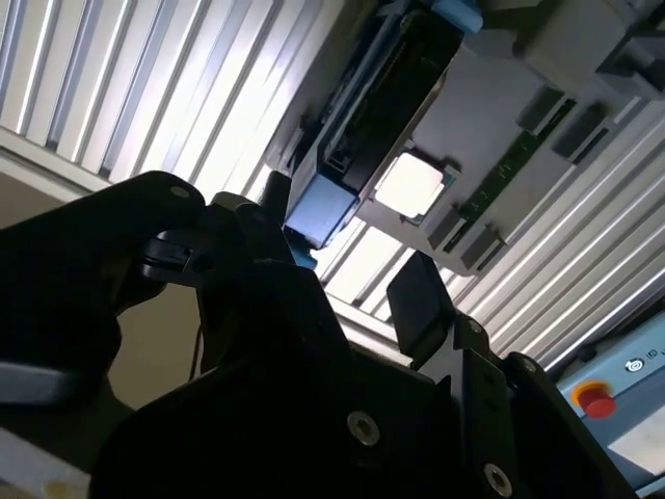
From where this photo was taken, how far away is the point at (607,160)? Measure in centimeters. Close to 32.0cm.
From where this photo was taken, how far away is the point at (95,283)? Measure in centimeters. Close to 7.0cm.
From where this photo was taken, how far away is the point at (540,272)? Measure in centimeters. Close to 36.9cm.
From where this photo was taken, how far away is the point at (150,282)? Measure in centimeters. Close to 9.4cm.
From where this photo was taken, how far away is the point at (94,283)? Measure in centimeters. Close to 7.0cm.
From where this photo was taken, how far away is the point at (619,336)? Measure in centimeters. Close to 39.8cm.
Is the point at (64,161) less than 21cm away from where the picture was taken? No
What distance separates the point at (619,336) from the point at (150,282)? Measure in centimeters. 45.1cm or so.
